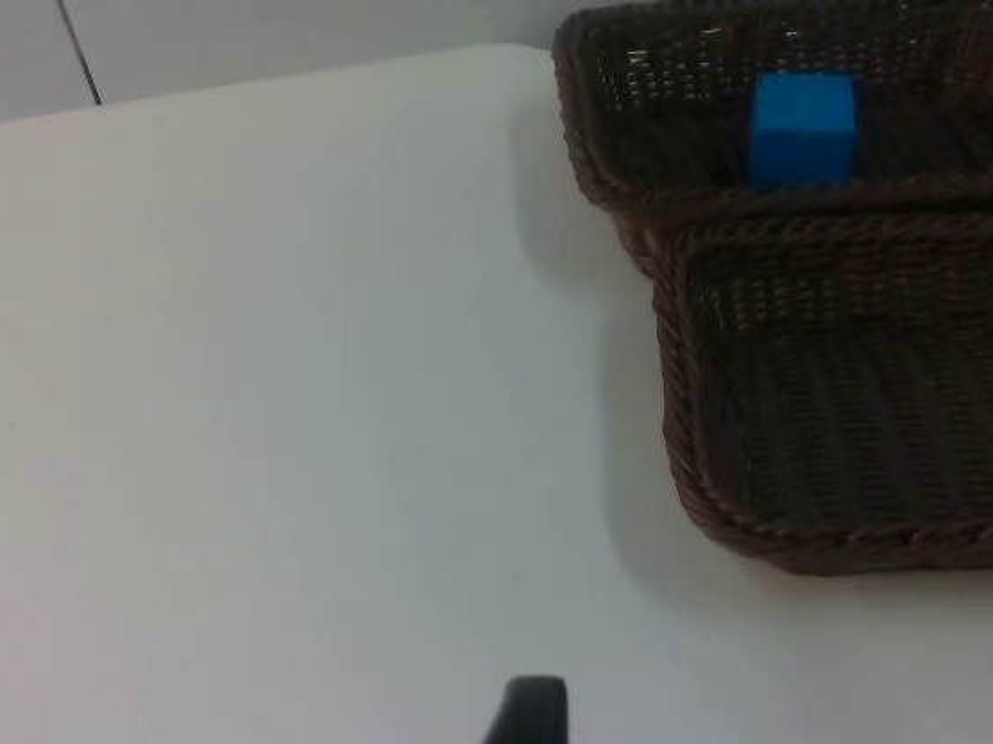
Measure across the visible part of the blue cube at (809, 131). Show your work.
Real span: about 5.0 cm
Edges: (752, 131), (854, 131)
Apparent span = 854 - 752 = 102 px
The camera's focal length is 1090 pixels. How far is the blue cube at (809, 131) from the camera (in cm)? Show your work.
Distance = focal length * real span / apparent span = 1090 * 5.0 / 102 = 53.4 cm
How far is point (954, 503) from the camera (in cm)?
47.4
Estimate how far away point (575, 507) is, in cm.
49.2
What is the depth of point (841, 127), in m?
0.557
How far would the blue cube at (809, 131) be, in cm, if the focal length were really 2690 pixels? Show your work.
Distance = focal length * real span / apparent span = 2690 * 5.0 / 102 = 131.9 cm
